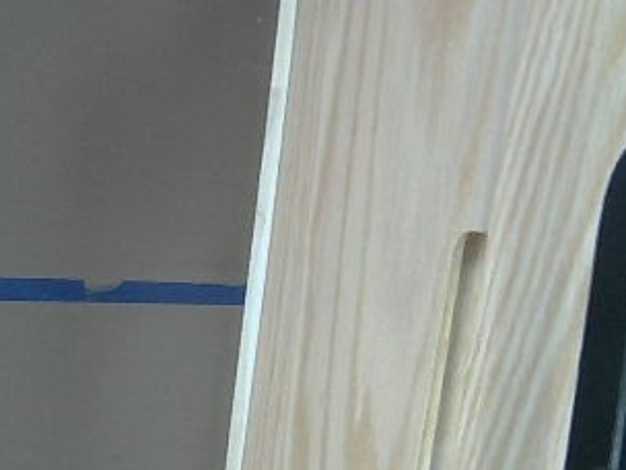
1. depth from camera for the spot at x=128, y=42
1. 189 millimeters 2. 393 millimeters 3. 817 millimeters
2
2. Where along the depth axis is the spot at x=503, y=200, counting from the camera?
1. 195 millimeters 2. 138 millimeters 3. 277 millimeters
3
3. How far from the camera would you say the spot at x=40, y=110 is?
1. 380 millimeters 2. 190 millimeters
1
